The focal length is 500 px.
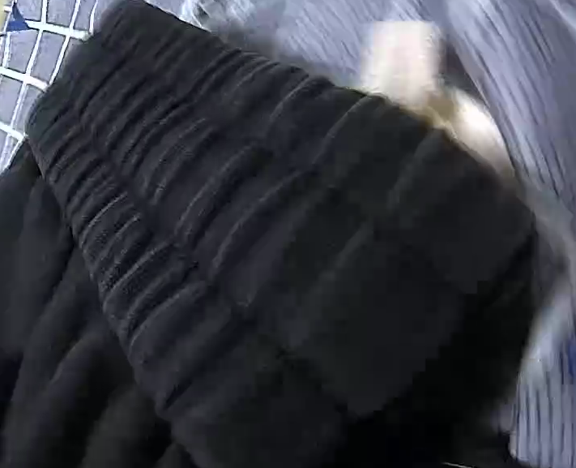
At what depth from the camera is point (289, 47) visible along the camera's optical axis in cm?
14.3

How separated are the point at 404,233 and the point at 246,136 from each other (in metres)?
0.036

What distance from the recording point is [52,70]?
0.286 m

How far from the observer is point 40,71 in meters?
0.297

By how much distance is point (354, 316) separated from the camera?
0.239ft

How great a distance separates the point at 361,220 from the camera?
7.8cm

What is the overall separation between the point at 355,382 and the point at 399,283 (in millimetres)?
16

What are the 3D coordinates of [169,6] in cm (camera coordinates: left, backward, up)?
(4.9, -20.0, 10.1)

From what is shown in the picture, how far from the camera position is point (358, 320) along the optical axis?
0.072m

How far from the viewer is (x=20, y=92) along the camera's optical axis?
31.2 centimetres

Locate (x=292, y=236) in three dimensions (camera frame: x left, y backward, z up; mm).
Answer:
(-1, -79, 0)

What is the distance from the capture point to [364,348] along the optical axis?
0.233ft

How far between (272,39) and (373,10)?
0.041 m

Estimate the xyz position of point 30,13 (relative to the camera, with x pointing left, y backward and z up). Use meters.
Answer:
(0.185, -0.311, 0.168)

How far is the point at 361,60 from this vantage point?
0.397 ft
